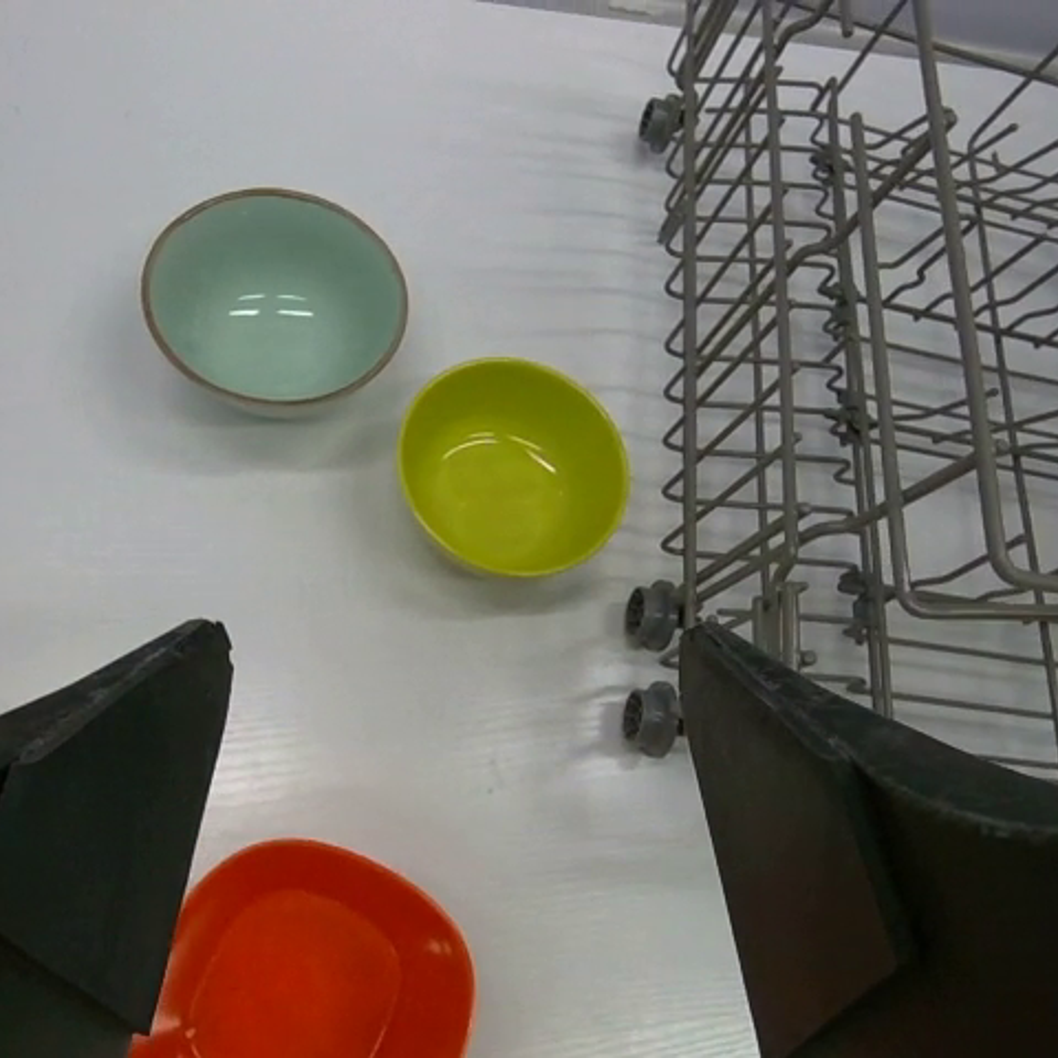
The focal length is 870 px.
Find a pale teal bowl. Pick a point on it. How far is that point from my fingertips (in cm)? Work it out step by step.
Where the fingertips would meet: pixel (457, 635), depth ≈ 14.9 cm
Pale teal bowl: pixel (272, 292), depth ≈ 43.6 cm
Forward = object depth - fingertip depth = 43.6 - 14.9 = 28.7 cm
Right of the fingertips ≈ -10.5 cm
Down from the fingertips ≈ -14.3 cm
Distance = √(forward² + right² + down²) = √(28.7² + (-10.5)² + (-14.3)²) = 33.7 cm
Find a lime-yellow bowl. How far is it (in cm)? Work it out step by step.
Pixel: (512, 461)
Edge pixels: (513, 360), (513, 576)
Apparent size = 576 - 360 = 216 px
True size ≈ 10.7 cm
Distance from the camera = focal length · true size / apparent size = 870 · 10.7 / 216 = 43.1 cm
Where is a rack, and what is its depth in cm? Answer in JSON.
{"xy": [929, 342], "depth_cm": 55.1}
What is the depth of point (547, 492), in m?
0.454
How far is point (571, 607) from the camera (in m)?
0.443
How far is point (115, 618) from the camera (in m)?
0.389
